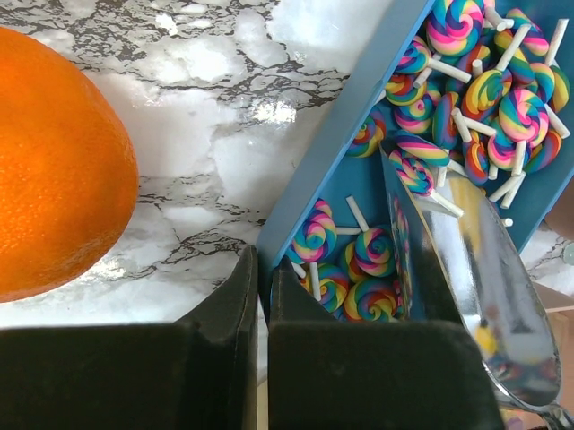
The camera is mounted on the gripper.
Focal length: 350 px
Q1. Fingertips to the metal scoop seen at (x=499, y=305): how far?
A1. Something like 8.5 centimetres.

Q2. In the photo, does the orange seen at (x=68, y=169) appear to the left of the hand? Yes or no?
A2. yes

